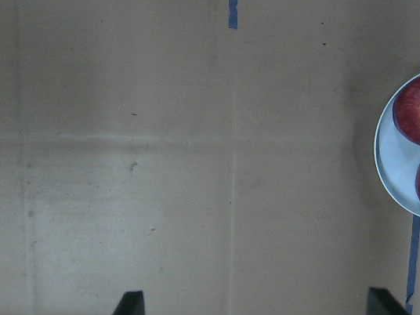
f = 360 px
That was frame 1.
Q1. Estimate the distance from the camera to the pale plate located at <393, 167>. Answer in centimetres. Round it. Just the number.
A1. 43

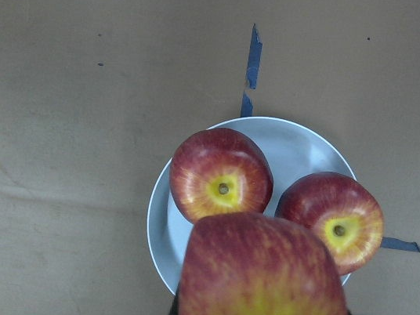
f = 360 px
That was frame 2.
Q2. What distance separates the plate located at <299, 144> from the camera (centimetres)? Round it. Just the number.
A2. 30

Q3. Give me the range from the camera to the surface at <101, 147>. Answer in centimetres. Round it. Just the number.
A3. 32

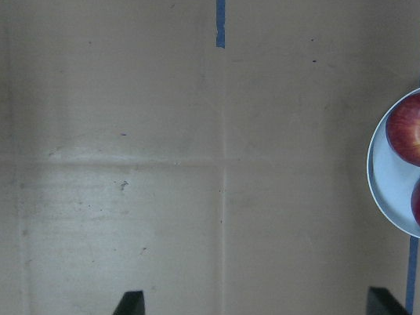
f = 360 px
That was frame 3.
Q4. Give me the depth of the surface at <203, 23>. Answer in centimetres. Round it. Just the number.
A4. 42

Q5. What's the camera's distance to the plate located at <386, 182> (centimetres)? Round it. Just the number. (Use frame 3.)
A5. 41

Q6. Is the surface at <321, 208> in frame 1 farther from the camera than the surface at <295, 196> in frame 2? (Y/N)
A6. Y.

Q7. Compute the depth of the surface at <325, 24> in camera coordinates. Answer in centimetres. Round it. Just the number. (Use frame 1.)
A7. 42

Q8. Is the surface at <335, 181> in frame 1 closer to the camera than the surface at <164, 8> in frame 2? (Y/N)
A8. N.

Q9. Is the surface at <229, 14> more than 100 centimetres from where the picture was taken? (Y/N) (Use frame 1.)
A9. N.

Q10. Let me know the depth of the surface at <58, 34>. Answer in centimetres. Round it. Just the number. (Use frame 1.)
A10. 43

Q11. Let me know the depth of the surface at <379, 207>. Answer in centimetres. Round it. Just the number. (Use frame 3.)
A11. 40

